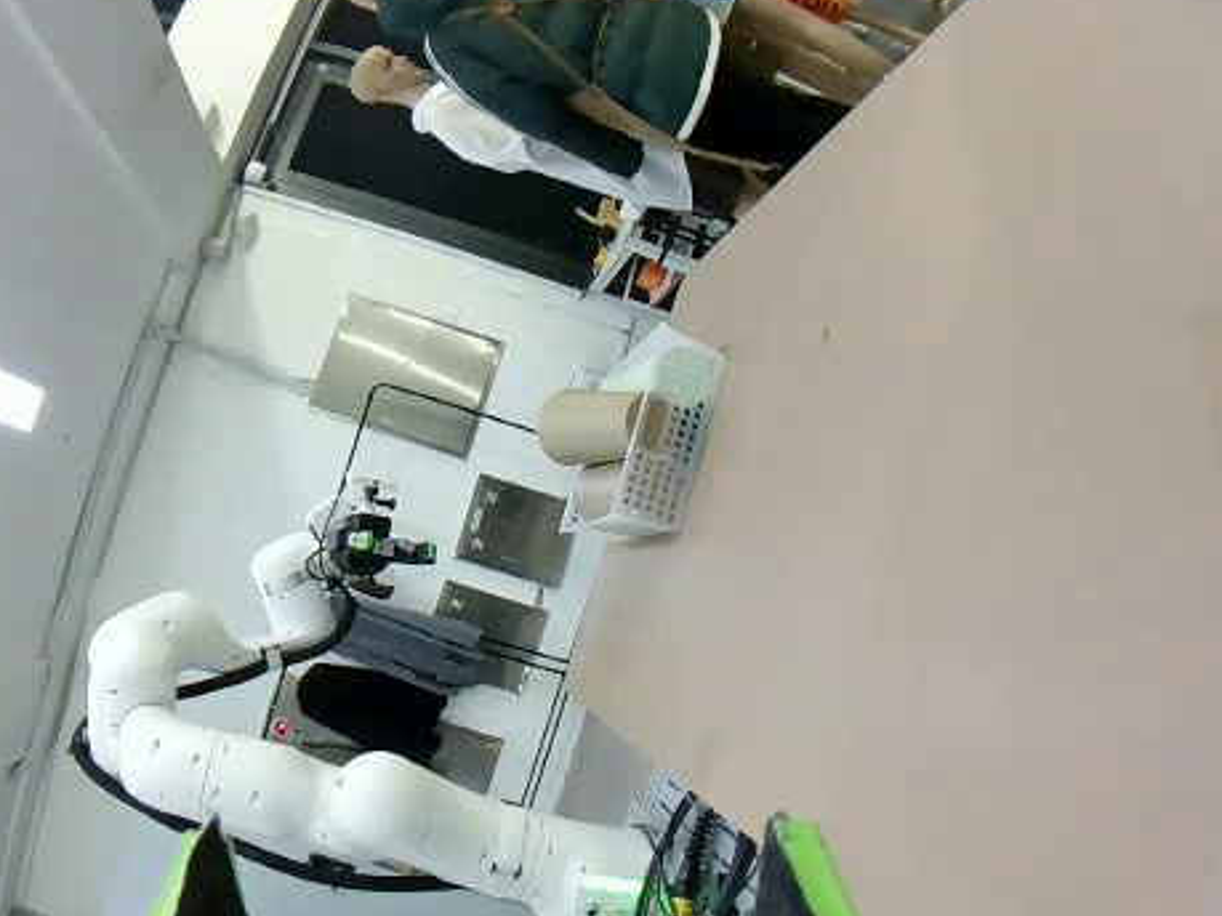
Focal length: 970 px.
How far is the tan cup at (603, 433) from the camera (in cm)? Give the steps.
True span ≈ 7.2 cm
Opposite edges: (603, 392), (603, 461)
Apparent span = 461 - 392 = 69 px
Depth = focal length × true span / apparent span = 970 × 7.2 / 69 = 101.2 cm
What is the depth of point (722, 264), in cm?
108.3
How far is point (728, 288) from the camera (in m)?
1.02
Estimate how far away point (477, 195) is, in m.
4.22
